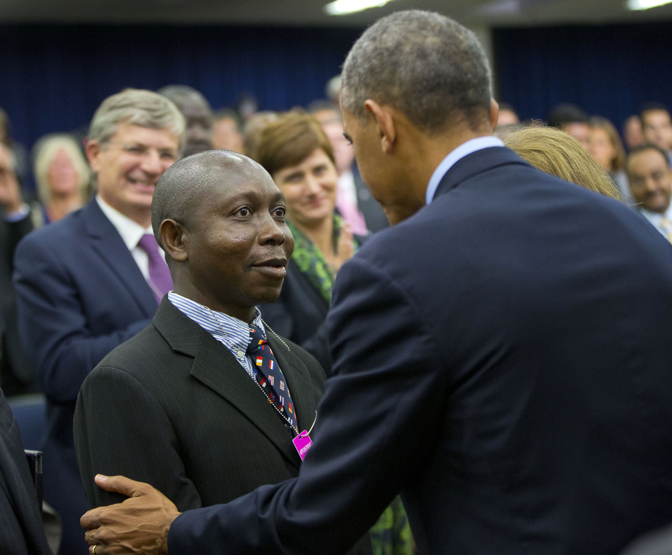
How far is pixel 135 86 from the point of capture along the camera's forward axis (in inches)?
412

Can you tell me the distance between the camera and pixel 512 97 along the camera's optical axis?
12070 millimetres

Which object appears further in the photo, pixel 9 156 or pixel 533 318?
pixel 9 156

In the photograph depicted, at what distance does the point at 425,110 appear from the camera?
1.27m

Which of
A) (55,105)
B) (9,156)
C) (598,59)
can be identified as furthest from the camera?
(598,59)

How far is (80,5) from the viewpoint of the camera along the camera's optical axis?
9.17 metres

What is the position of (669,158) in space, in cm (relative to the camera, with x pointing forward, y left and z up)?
(516, -224, 80)

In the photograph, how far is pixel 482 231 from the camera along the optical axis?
120 cm

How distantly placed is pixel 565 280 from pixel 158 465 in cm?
81

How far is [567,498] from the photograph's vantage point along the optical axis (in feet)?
3.76

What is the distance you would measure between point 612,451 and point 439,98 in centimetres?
62

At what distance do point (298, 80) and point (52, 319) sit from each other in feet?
31.3

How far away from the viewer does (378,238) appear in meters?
1.25

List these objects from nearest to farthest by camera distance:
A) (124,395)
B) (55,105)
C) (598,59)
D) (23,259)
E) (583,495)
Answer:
(583,495) < (124,395) < (23,259) < (55,105) < (598,59)

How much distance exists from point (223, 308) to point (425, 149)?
23.4 inches

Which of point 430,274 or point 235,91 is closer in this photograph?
point 430,274

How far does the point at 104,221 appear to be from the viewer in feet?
8.20

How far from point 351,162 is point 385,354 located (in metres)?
4.63

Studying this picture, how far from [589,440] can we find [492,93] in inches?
23.6

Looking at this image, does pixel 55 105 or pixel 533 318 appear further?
pixel 55 105

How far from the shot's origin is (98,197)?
259cm

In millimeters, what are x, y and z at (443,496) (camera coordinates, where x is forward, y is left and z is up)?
(1253, -176, -358)

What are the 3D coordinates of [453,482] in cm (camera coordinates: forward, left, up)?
(124, -19, -33)
